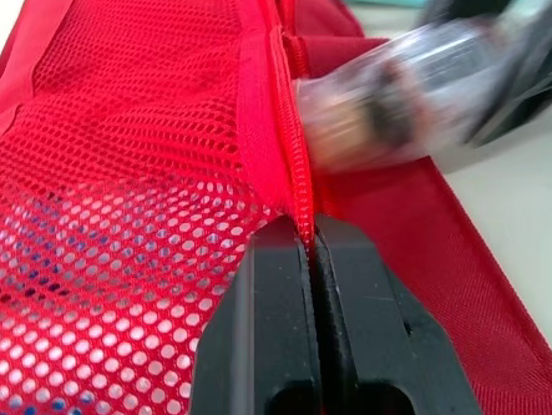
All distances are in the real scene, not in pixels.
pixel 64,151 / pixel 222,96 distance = 5.4 cm
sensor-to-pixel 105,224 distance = 12.9 cm
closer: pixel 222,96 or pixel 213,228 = pixel 213,228
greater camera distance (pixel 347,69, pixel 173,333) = pixel 347,69
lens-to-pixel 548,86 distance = 14.0 cm
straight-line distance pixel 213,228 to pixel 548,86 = 10.3 cm
